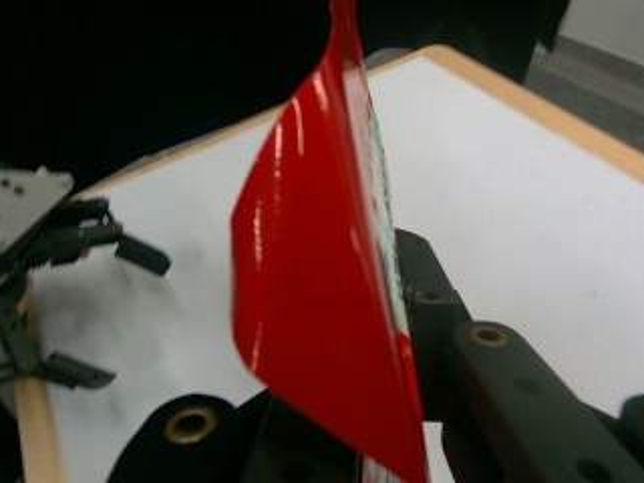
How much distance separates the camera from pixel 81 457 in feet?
0.967

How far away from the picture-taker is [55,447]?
0.300m

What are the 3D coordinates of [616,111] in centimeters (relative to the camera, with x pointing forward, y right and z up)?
(137.7, 96.7, 42.6)

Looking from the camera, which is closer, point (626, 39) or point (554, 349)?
point (554, 349)

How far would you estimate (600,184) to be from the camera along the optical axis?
1.267 feet

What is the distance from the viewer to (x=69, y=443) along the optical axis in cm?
30.1

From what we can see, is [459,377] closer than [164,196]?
Yes

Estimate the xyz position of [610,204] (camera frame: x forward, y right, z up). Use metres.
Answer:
(0.370, 0.254, 0.033)

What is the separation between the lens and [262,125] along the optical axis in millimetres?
503

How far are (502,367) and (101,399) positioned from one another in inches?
12.95

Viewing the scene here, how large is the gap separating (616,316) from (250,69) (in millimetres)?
712

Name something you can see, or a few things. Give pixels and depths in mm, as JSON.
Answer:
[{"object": "glossy red bag", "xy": [320, 292], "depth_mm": 51}]

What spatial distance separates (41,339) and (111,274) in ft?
0.232

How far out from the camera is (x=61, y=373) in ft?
0.904

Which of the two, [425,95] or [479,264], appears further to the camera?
[425,95]

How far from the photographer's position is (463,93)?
0.495m

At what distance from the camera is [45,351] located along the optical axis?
349 millimetres

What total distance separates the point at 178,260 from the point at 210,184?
0.315 feet
